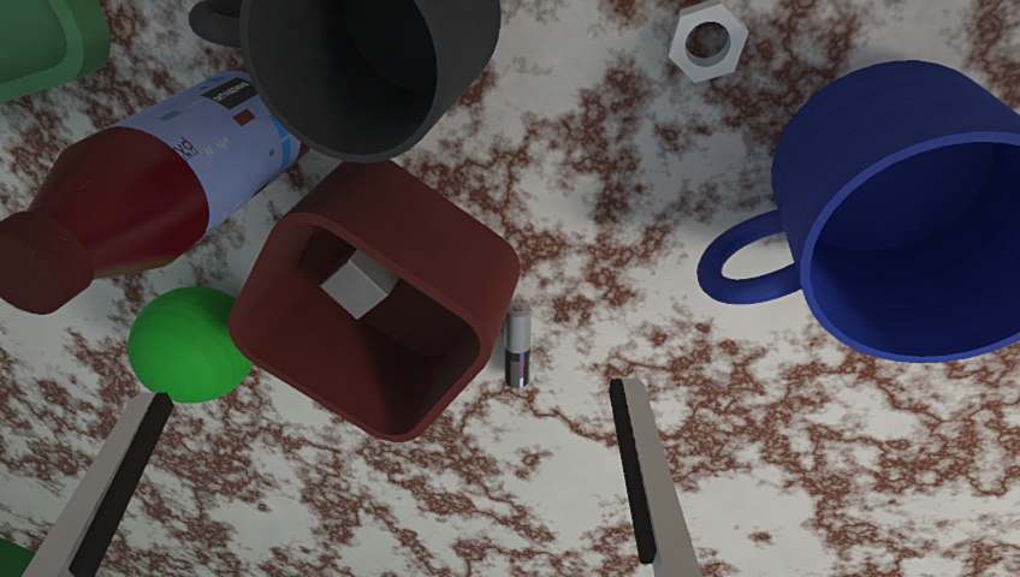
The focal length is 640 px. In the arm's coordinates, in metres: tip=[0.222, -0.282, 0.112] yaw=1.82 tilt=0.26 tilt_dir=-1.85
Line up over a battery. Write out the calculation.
Battery: pixel (517, 344)
Spot straight below the gripper: (549, 91)
Gap right in the image ≈ -0.013 m
Gap up in the image ≈ -0.132 m
Image right, in the arm's axes = (cos(yaw), sin(yaw)) = (cos(1.82), sin(1.82)) = (-0.247, 0.969)
Image up, in the arm's axes = (-sin(yaw), cos(yaw)) = (-0.969, -0.247)
Move = gap right · image right + gap up · image up = -0.013 · (-0.247, 0.969) + (-0.132) · (-0.969, -0.247) = (0.131, 0.020) m
Target = tip + move = (0.222, -0.282) + (0.131, 0.020) = (0.353, -0.262) m
Distance to move = √(0.131² + 0.020²) = 0.133 m
Lined up already (within 0.02 m)? 0.133 ≥ 0.02, so no
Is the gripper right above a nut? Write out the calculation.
Nut: pixel (718, 60)
Spot straight below the gripper: (549, 91)
Gap right in the image ≈ 0.068 m
Gap up in the image ≈ 0.017 m
Image right, in the arm's axes = (cos(yaw), sin(yaw)) = (cos(1.82), sin(1.82)) = (-0.247, 0.969)
Image up, in the arm's axes = (-sin(yaw), cos(yaw)) = (-0.969, -0.247)
Move = gap right · image right + gap up · image up = 0.068 · (-0.247, 0.969) + 0.017 · (-0.969, -0.247) = (-0.033, 0.062) m
Target = tip + move = (0.222, -0.282) + (-0.033, 0.062) = (0.189, -0.220) m
Distance to move = √((-0.033)² + 0.062²) = 0.070 m
Lined up (within 0.02 m)? 0.070 ≥ 0.02, so no
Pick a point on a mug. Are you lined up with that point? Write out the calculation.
Mug: pixel (356, 65)
Spot straight below the gripper: (549, 91)
Gap right in the image ≈ -0.082 m
Gap up in the image ≈ 0.012 m
Image right, in the arm's axes = (cos(yaw), sin(yaw)) = (cos(1.82), sin(1.82)) = (-0.247, 0.969)
Image up, in the arm's axes = (-sin(yaw), cos(yaw)) = (-0.969, -0.247)
Move = gap right · image right + gap up · image up = -0.082 · (-0.247, 0.969) + 0.012 · (-0.969, -0.247) = (0.009, -0.082) m
Target = tip + move = (0.222, -0.282) + (0.009, -0.082) = (0.231, -0.364) m
Distance to move = √(0.009² + (-0.082)²) = 0.082 m
Lined up (within 0.02 m)? 0.082 ≥ 0.02, so no
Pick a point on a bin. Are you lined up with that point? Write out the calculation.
Bin: pixel (407, 331)
Spot straight below the gripper: (549, 91)
Gap right in the image ≈ -0.080 m
Gap up in the image ≈ -0.141 m
Image right, in the arm's axes = (cos(yaw), sin(yaw)) = (cos(1.82), sin(1.82)) = (-0.247, 0.969)
Image up, in the arm's axes = (-sin(yaw), cos(yaw)) = (-0.969, -0.247)
Move = gap right · image right + gap up · image up = -0.080 · (-0.247, 0.969) + (-0.141) · (-0.969, -0.247) = (0.156, -0.043) m
Target = tip + move = (0.222, -0.282) + (0.156, -0.043) = (0.378, -0.325) m
Distance to move = √(0.156² + (-0.043)²) = 0.162 m
Lined up (within 0.02 m)? 0.162 ≥ 0.02, so no
